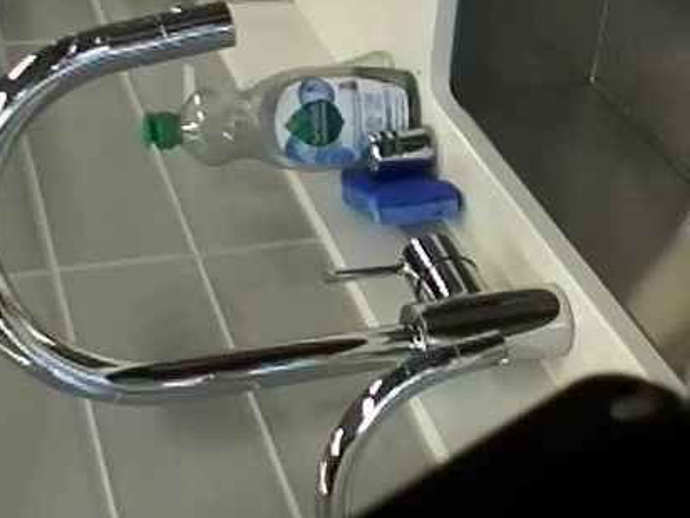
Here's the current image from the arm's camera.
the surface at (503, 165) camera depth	96.9 centimetres
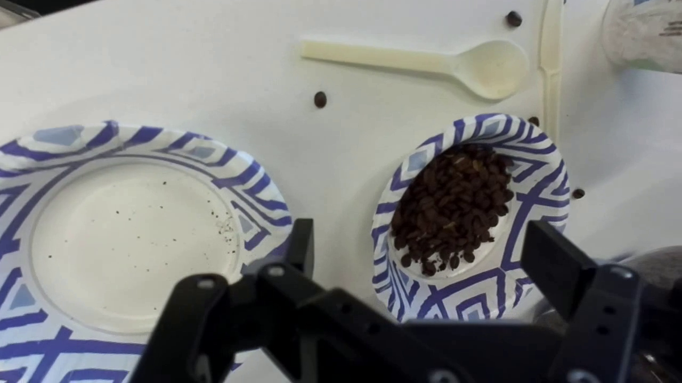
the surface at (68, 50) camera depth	17.4 centimetres
